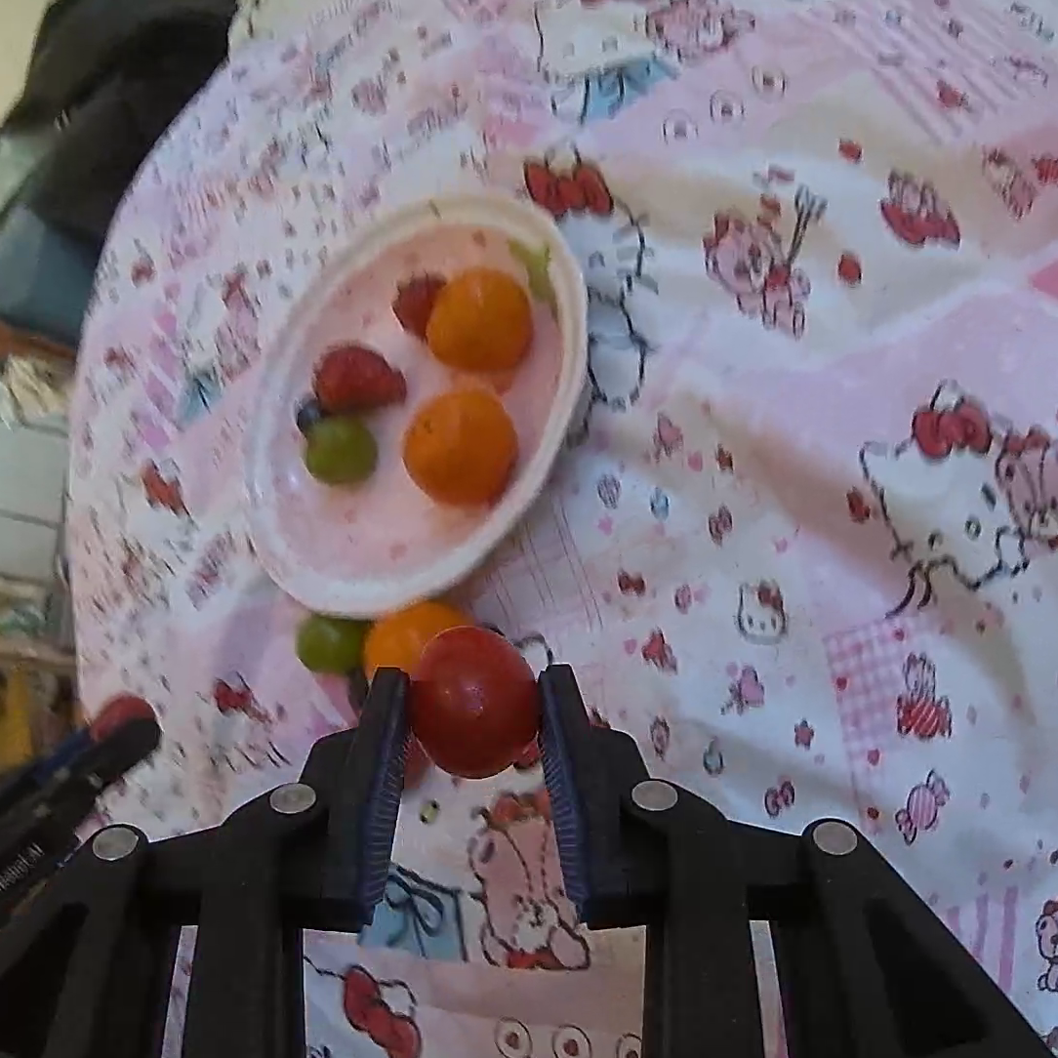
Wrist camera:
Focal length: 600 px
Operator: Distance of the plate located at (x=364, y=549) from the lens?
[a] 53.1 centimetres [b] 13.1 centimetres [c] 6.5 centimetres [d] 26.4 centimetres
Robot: [d]
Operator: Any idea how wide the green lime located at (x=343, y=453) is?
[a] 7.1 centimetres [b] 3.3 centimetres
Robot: [b]
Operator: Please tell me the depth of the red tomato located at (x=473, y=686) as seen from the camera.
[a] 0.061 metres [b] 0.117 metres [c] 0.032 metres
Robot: [b]
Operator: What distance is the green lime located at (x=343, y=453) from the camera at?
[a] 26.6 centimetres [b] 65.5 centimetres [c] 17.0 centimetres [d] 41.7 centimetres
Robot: [a]
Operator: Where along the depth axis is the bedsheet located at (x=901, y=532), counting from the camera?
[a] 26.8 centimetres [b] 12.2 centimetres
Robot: [b]
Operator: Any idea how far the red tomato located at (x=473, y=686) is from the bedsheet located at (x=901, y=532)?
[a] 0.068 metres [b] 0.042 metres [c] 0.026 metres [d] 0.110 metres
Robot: [d]
